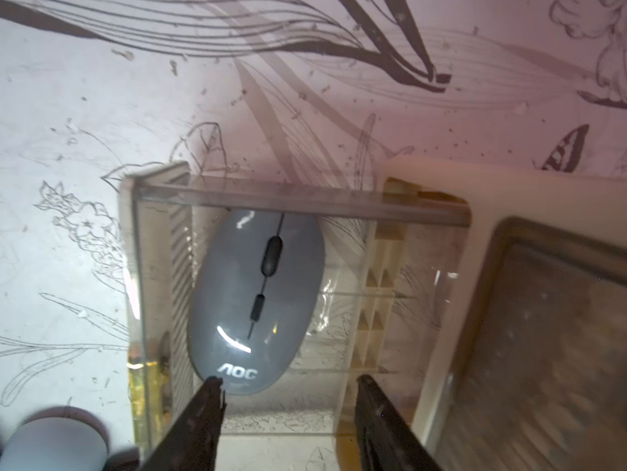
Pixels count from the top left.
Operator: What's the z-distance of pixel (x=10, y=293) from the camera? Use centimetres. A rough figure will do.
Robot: Approx. 14 cm
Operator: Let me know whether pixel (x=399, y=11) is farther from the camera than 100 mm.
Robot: Yes
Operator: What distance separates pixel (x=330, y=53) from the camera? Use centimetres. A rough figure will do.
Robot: Approx. 15 cm
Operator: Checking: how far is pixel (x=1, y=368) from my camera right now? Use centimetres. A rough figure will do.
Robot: Approx. 16 cm
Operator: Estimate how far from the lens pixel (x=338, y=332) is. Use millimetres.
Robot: Approx. 200 mm
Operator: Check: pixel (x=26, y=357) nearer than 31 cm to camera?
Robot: Yes
